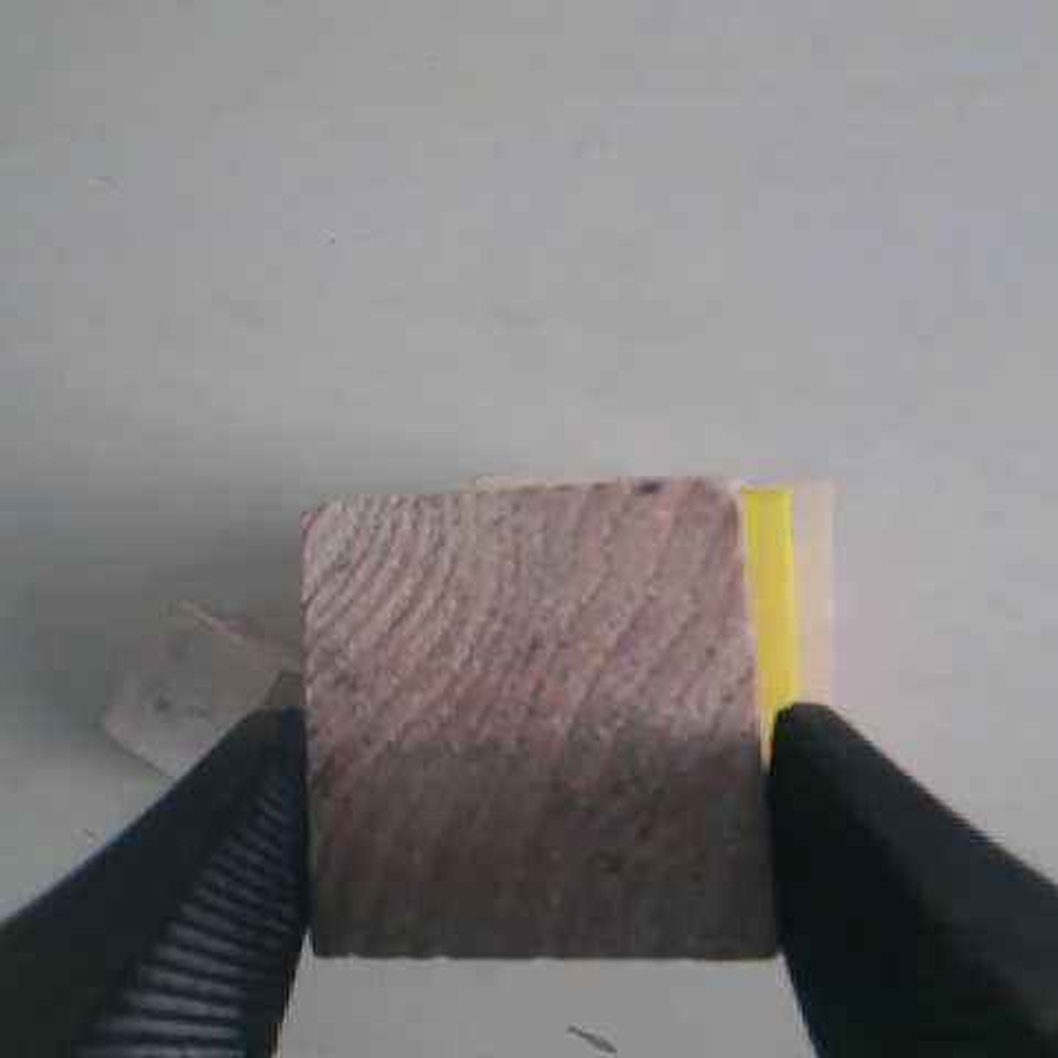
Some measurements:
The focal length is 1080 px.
Q: 10 centimeters wide hole, the medium bare-wood cube pass or not
A: Yes
Q: what depth is the medium bare-wood cube at
(Unit: centimetres)
A: The depth of the medium bare-wood cube is 9.9 centimeters.
